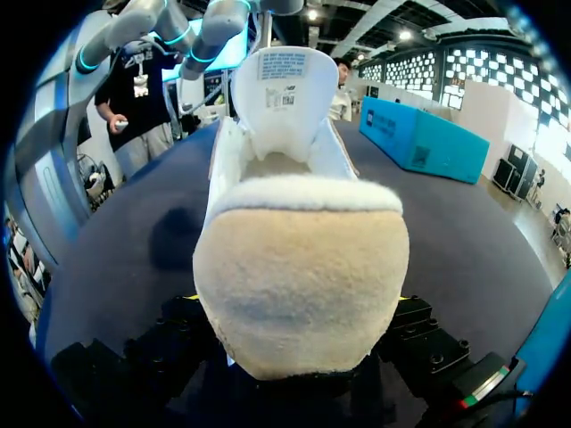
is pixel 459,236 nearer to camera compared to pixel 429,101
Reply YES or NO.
YES
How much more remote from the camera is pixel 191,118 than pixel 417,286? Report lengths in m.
2.69m
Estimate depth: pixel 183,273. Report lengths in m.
0.15m
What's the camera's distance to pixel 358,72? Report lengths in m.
5.15m
